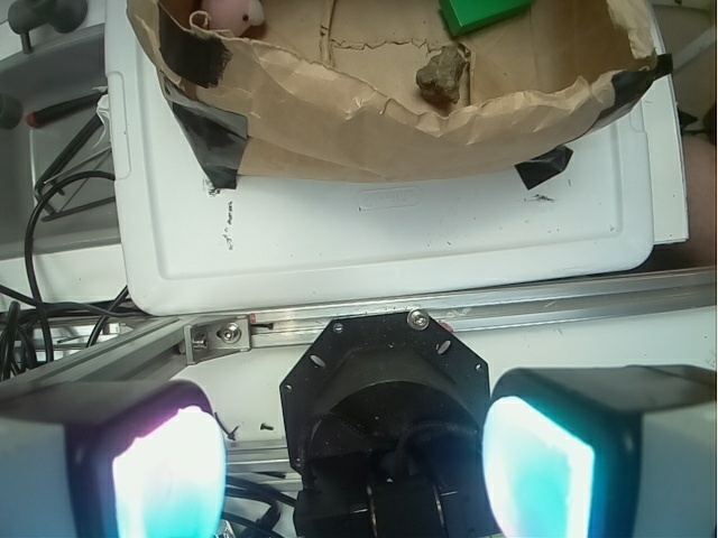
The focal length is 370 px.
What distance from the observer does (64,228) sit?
0.925 ft

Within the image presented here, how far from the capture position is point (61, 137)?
28.2 centimetres

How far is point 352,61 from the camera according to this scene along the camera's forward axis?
0.238m

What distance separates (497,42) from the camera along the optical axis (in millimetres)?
235

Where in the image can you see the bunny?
(227, 12)

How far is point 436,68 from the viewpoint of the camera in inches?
9.16

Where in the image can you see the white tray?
(381,241)

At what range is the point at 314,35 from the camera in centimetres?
23.7

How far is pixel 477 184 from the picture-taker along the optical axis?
0.828ft

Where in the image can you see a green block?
[479,12]

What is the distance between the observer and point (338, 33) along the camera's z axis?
0.238 m

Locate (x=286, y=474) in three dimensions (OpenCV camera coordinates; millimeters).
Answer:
(-40, 149, 269)

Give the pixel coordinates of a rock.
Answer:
(440,75)

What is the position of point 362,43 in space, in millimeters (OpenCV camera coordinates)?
(14, -153, 238)
